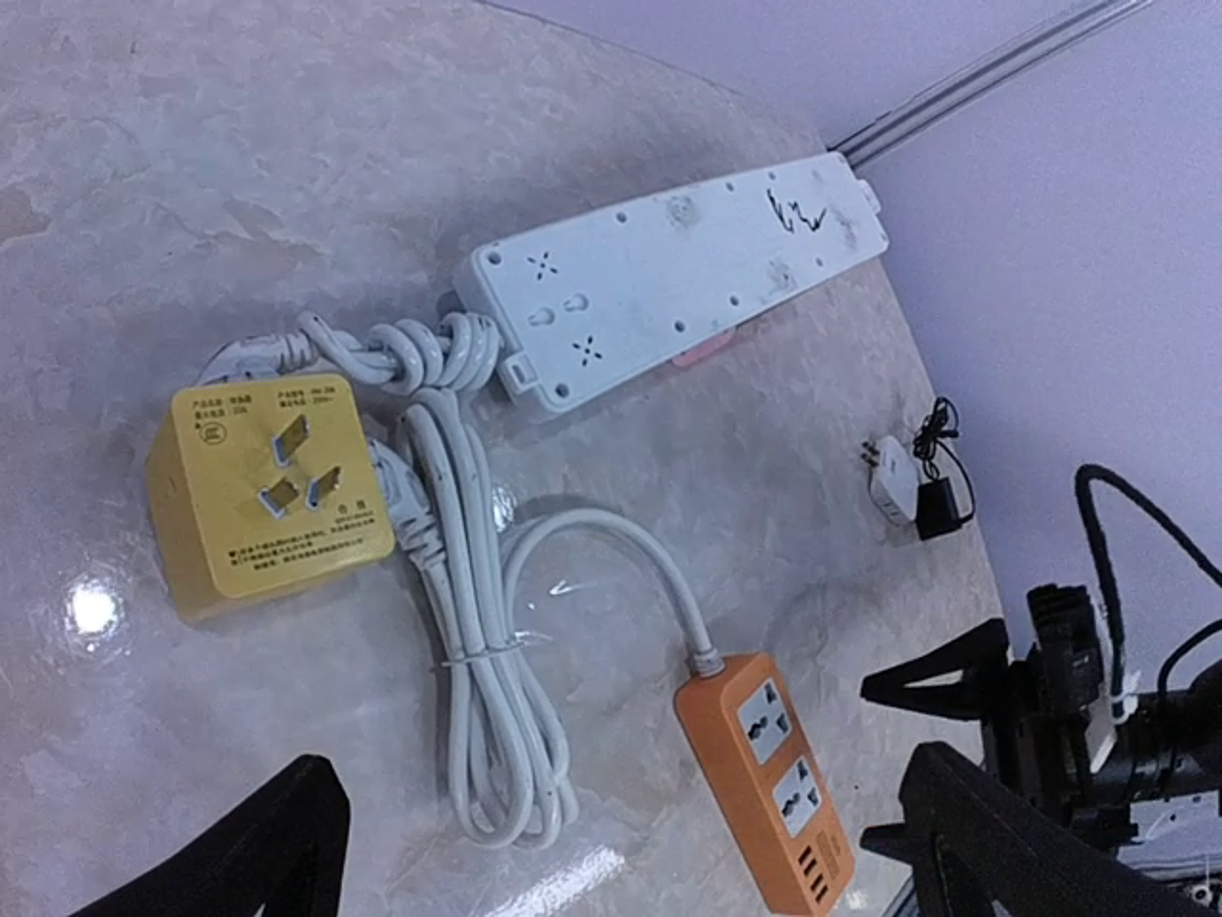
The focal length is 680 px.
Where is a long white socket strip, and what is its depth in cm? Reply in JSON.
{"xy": [596, 297], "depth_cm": 29.1}
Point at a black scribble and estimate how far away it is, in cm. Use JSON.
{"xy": [795, 209], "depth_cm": 37.8}
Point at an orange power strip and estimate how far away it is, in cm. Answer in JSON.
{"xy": [736, 715], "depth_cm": 30.4}
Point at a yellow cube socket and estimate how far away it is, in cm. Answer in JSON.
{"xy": [264, 495], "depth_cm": 16.8}
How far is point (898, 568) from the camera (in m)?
0.515
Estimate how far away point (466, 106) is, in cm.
35.4
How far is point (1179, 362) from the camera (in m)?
0.537
